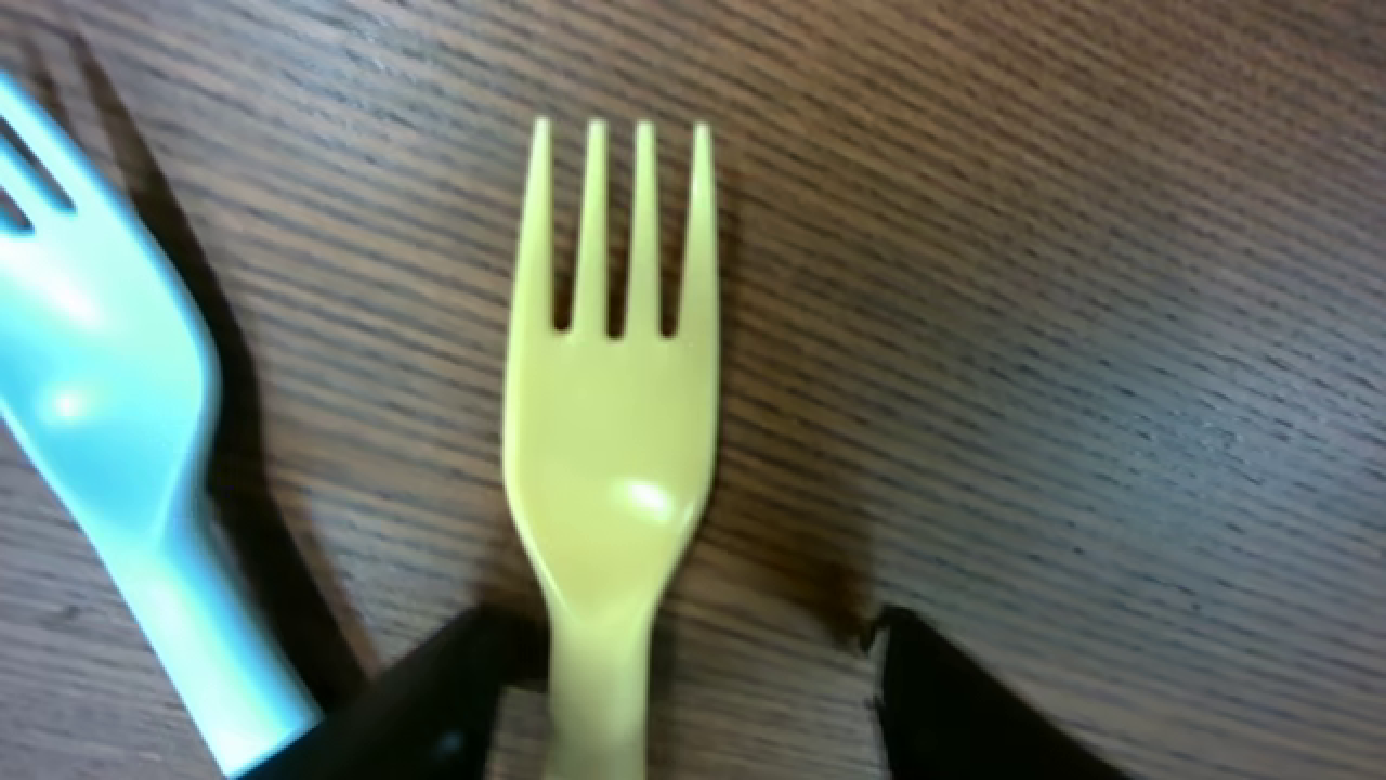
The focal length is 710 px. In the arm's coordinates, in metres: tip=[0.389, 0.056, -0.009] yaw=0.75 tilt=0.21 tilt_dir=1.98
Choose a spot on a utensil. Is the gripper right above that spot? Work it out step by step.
Utensil: at (109, 360)
Going straight down, the gripper lands at: (685, 619)
Gap right in the image ≈ -0.066 m
Gap up in the image ≈ 0.039 m
Image right, in the arm's axes = (cos(yaw), sin(yaw)) = (cos(0.75), sin(0.75)) = (0.732, 0.682)
Image up, in the arm's axes = (-sin(yaw), cos(yaw)) = (-0.682, 0.732)
Move = gap right × image right + gap up × image up = -0.066 × (0.732, 0.682) + 0.039 × (-0.682, 0.732) = (-0.075, -0.016) m
New position = tip + move = (0.389, 0.056) + (-0.075, -0.016) = (0.314, 0.040) m
Length of the move = √((-0.075)² + (-0.016)²) = 0.077 m
Lined up (within 0.02 m)? 0.077 ≥ 0.02, so no
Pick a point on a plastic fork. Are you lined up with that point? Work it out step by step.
Plastic fork: at (609, 397)
Going straight down, the gripper lands at: (685, 619)
Gap right in the image ≈ -0.010 m
Gap up in the image ≈ 0.034 m
Image right, in the arm's axes = (cos(yaw), sin(yaw)) = (cos(0.75), sin(0.75)) = (0.732, 0.682)
Image up, in the arm's axes = (-sin(yaw), cos(yaw)) = (-0.682, 0.732)
Move = gap right × image right + gap up × image up = -0.010 × (0.732, 0.682) + 0.034 × (-0.682, 0.732) = (-0.031, 0.018) m
New position = tip + move = (0.389, 0.056) + (-0.031, 0.018) = (0.358, 0.074) m
Length of the move = √((-0.031)² + 0.018²) = 0.036 m
Lined up (within 0.02 m)? 0.036 ≥ 0.02, so no
